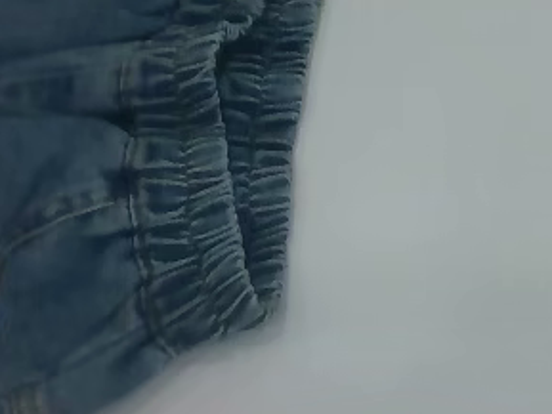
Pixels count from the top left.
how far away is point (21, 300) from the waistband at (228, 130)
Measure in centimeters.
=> 11.1 centimeters
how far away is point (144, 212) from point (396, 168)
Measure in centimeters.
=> 10.5 centimeters
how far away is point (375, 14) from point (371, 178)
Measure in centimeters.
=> 9.1 centimeters
